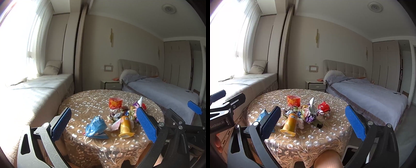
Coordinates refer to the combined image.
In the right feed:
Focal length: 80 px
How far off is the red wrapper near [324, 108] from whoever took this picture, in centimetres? 42.2 cm
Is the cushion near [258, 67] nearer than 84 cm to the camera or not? No
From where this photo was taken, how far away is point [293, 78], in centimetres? 213.0 cm
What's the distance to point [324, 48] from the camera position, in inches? 85.4 in
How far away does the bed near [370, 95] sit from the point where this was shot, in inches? 36.2 in
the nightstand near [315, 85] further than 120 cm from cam Yes
